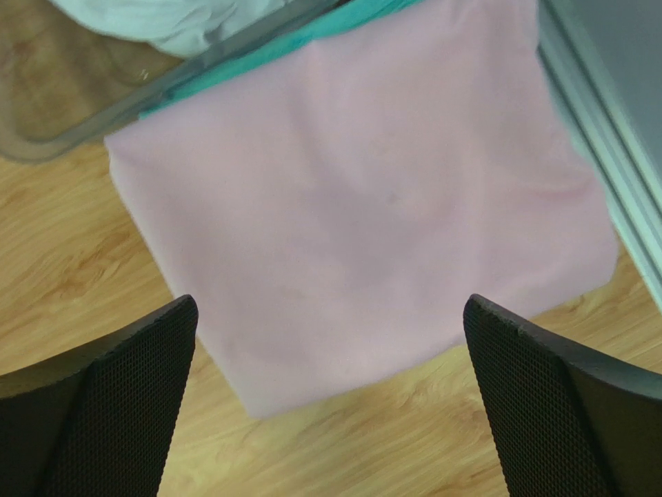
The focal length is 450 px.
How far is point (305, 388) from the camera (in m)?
0.27
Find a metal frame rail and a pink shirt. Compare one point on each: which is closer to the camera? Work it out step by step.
Metal frame rail: pixel (645, 259), depth ≈ 35.6 cm
Pink shirt: pixel (329, 342), depth ≈ 26.6 cm
Depths: 26.6 < 35.6
Closer: pink shirt
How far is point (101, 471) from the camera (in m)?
0.09
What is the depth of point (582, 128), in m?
0.36
